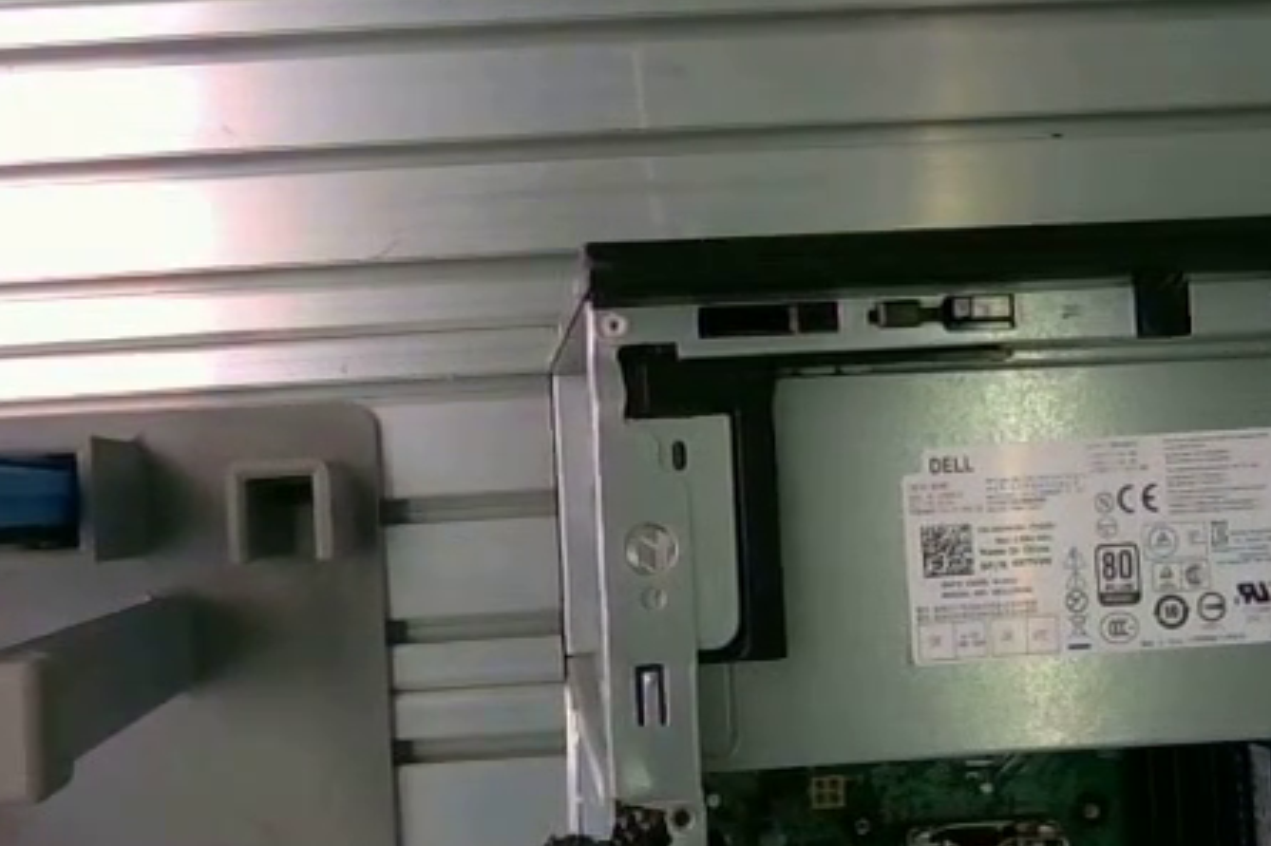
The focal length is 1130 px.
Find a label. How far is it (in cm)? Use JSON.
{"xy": [1141, 542], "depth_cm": 22.1}
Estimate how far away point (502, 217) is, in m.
0.38
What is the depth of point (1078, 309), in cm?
21.2
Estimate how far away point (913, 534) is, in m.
0.22
